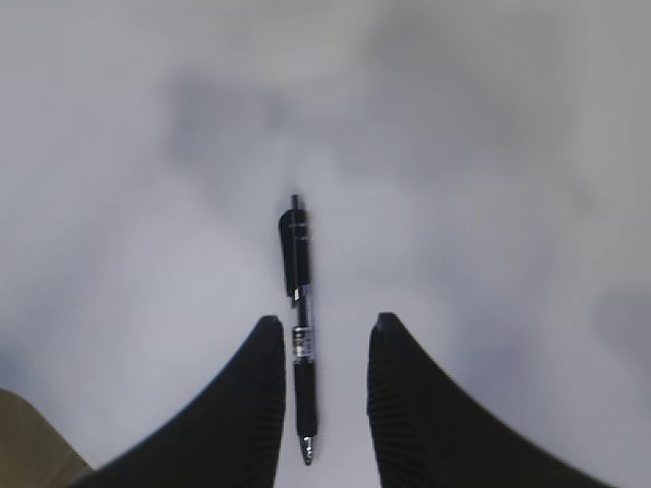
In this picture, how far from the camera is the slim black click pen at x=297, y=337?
Roughly 272 mm from the viewpoint.
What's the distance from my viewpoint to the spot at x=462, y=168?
About 271 mm from the camera.
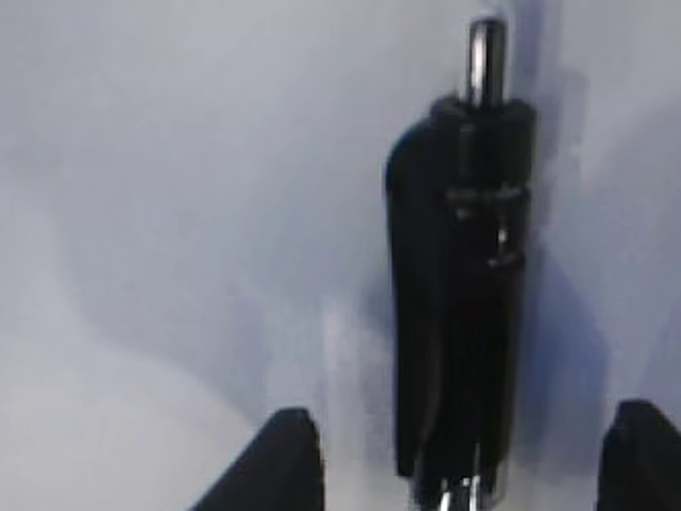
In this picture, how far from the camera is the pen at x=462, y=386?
Roughly 114 mm from the viewpoint.
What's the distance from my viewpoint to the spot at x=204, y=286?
About 126 mm from the camera.
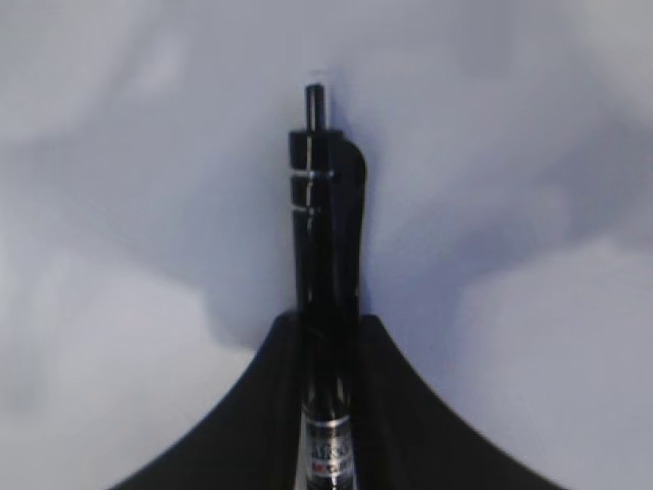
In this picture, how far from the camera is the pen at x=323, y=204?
Roughly 102 mm from the viewpoint.
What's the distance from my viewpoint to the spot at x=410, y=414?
About 77 mm from the camera.
